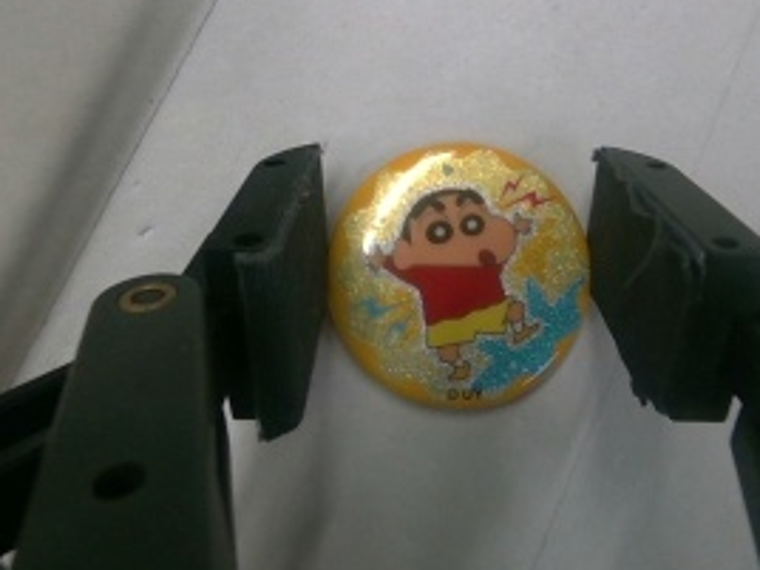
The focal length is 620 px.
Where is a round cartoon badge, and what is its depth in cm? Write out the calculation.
Pixel: (460, 248)
Edge pixels: (457, 146), (457, 406)
Size in pixels = 406 − 146 = 260 px
True size ≈ 4.1 cm
Distance = focal length × true size / size in pixels = 620 × 4.1 / 260 = 9.8 cm
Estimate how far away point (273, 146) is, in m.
0.109
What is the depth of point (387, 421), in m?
0.104
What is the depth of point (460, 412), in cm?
10.4
